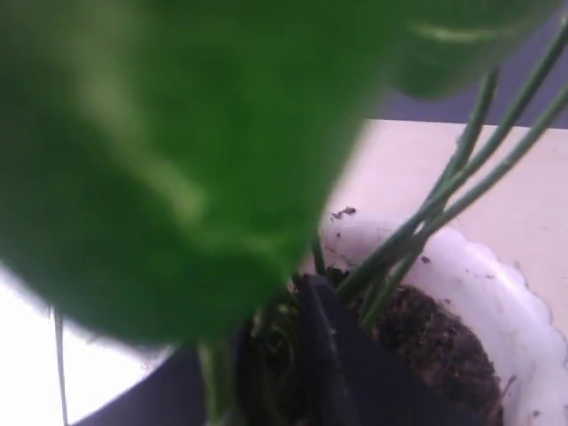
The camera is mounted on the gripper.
TCP lateral offset to the pot near (456, 271):
Right: 7 centimetres.
the pot near (456, 271) forward separation from fingertips along the tool axis:
4 centimetres.
